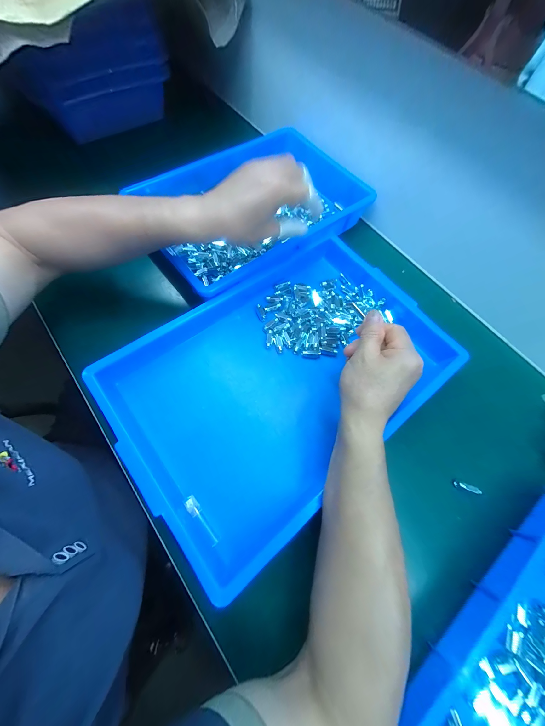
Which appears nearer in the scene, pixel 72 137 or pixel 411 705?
pixel 411 705

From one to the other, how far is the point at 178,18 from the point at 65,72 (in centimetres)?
21.7

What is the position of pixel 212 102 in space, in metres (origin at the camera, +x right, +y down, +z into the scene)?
(-0.137, -0.593, 0.559)

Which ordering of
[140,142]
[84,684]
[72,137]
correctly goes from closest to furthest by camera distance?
1. [84,684]
2. [72,137]
3. [140,142]

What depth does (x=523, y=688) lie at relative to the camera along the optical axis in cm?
24.3

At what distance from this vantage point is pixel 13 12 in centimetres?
26.6

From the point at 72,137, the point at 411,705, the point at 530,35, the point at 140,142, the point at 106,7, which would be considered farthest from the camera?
the point at 140,142

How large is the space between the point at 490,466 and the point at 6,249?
2.066ft

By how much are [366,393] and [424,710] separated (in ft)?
0.903

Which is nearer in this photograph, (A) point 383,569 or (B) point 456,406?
(A) point 383,569

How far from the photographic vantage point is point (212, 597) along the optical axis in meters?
0.227

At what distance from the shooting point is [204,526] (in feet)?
0.878

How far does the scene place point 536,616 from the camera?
0.262m

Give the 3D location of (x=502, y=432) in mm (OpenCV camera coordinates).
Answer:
(328, 99, 350)

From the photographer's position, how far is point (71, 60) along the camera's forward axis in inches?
15.90

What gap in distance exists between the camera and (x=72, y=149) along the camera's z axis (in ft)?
1.734

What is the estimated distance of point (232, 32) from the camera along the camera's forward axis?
0.456m

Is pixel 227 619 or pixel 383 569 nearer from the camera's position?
pixel 383 569

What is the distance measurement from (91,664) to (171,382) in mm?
248

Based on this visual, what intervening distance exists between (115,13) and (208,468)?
2.329ft

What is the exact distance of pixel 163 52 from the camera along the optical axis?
1.526ft

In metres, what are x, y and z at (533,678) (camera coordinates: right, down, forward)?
(0.264, 0.319, 0.248)

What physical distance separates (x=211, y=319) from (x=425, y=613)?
1.467ft
